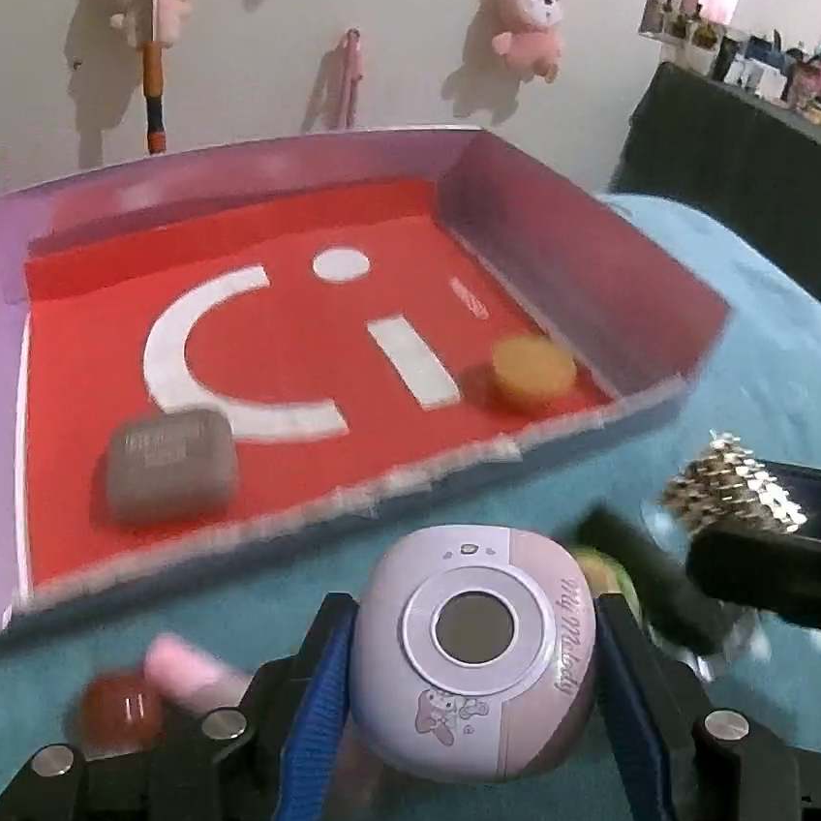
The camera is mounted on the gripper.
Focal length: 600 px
What depth does the camera see the grey pebble-shaped case at column 169, row 464 at (centimeters)? Format: JSON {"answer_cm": 18.4}
Would a 2 centimetres slot accommodate the rounded lilac-and-pink plastic case at column 476, row 653 widthwise? Format: JSON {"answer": false}
Need the closer of the rounded lilac-and-pink plastic case at column 476, row 653 and the orange disc at column 533, row 370 to the camera. Format: JSON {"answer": "rounded lilac-and-pink plastic case"}
What's the z-distance of the silver studded cylinder at column 733, row 493 from the camera (centimeters)? Format: JSON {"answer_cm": 12.9}
